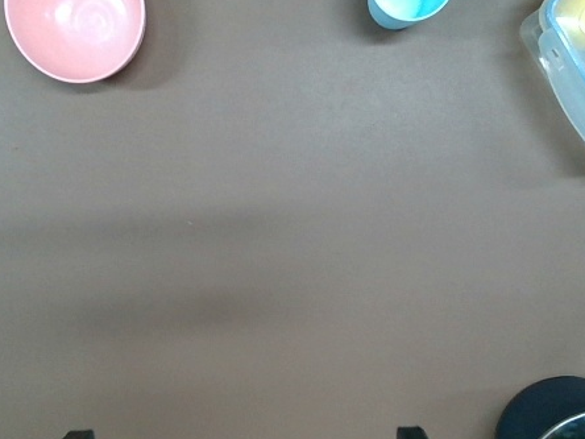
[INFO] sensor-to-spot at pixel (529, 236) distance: 56.5 cm
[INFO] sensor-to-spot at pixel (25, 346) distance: 59.2 cm
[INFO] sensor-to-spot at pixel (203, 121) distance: 55.2 cm
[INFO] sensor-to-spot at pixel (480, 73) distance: 54.2 cm
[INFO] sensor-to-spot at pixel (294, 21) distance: 53.7 cm
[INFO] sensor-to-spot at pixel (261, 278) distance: 57.5 cm
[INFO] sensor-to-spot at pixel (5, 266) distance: 57.8 cm
